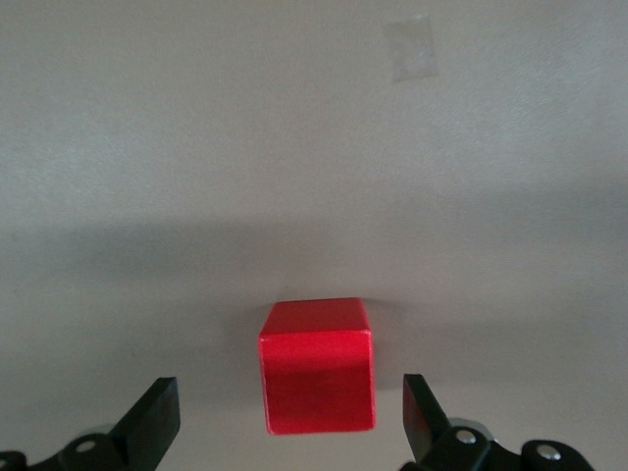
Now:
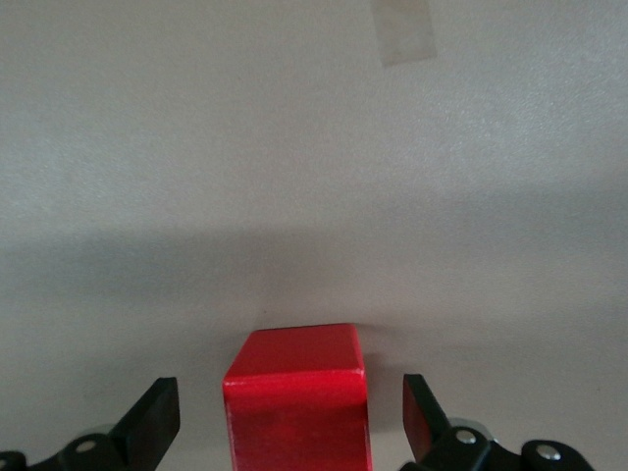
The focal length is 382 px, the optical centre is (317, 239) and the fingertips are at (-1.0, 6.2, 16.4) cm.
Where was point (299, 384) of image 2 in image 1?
[319, 341]
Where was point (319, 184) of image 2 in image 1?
[335, 180]
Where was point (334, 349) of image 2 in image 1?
[346, 317]
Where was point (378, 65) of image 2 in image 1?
[387, 81]
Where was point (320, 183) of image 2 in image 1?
[335, 180]
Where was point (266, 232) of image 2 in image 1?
[288, 219]
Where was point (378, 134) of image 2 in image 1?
[386, 140]
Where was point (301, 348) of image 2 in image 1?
[319, 315]
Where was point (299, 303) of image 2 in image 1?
[315, 280]
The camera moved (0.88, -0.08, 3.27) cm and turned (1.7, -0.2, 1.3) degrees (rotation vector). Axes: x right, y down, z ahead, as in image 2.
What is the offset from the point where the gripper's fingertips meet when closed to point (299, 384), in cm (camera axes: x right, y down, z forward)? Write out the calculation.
Match in image 1: (319, 341)
Lens distortion: small
Without the rotation = (319, 341) rotated by (-1.7, 0.2, -1.3) degrees = (323, 353)
Disparity in y = 353 - 384 = -31 px
Pixels from centre = 353 - 239 = 114 px
Depth = (focal length · move down - pixels from centre · move ahead) / disparity = (382 · (-0.08) - 114 · 3.27) / (-31) = (-30.56 - 372.78) / (-31) = -403.34 / (-31) = 13.0 cm
Right of the camera = (x - centre x) · depth / focal length = (299 - 317) · 13.0 / 382 = -0.6 cm
Down from the camera = (y - centre y) · depth / focal length = (384 - 239) · 13.0 / 382 = 4.9 cm
From the fingertips = (right, down, depth) - fingertips = (-0.6, 4.9, 13.0) - (-1.0, 6.2, 16.4) = (0.4, -1.3, -3.4) cm
Between the fingers? maybe
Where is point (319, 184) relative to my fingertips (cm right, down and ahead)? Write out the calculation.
Match in image 1: (335, 180)
Lens distortion: small
Without the rotation = (335, 180) rotated by (-1.7, 0.2, -1.3) degrees = (335, 191)
Disparity in x = 335 - 319 = 16 px
Pixels from centre = 335 - 317 = 18 px
Depth = (focal length · move right - pixels from centre · move ahead) / disparity = (382 · 0.88 - 18 · 3.27) / 16 = (336.16 - 58.86) / 16 = 277.3 / 16 = 17.3 cm
Right of the camera = (x - centre x) · depth / focal length = (319 - 317) · 17.3 / 382 = 0.1 cm
Down from the camera = (y - centre y) · depth / focal length = (184 - 239) · 17.3 / 382 = -2.5 cm
From the fingertips = (right, down, depth) - fingertips = (0.1, -2.5, 17.3) - (-1.0, 6.2, 16.4) = (1.1, -8.7, 0.9) cm
Between the fingers? no
